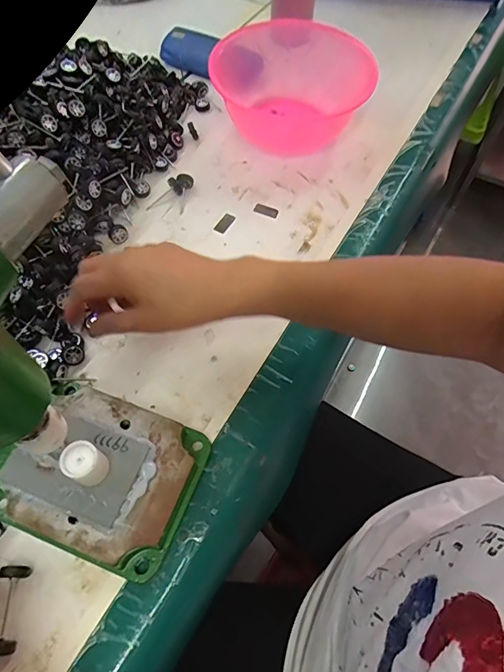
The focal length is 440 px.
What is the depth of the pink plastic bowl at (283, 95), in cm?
57.3
